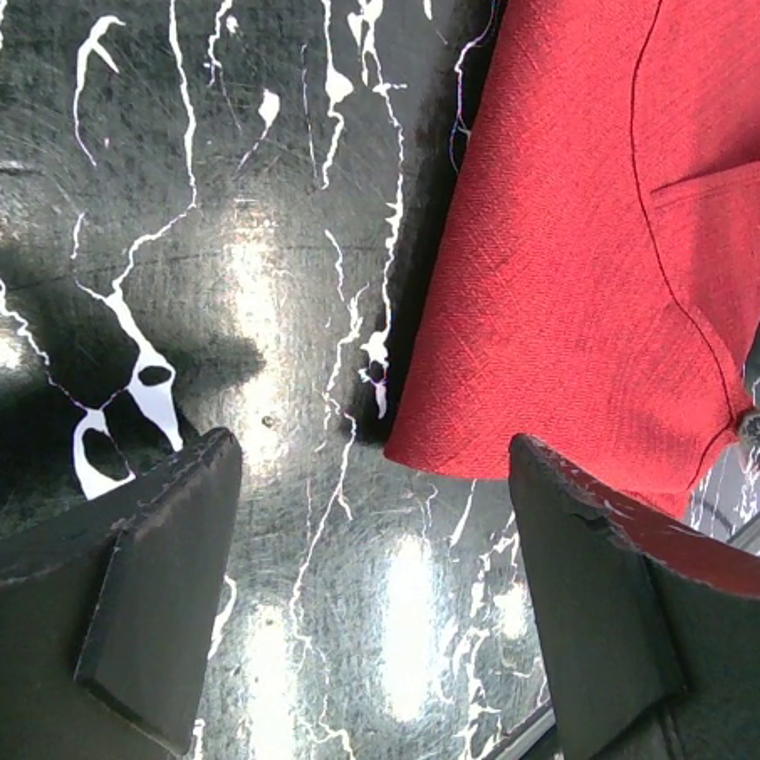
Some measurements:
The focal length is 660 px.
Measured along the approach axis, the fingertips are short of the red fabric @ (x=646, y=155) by 14.1 centimetres.
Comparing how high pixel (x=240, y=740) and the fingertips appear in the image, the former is lower.
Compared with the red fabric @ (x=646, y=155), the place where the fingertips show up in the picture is lower.
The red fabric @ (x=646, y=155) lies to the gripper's right.
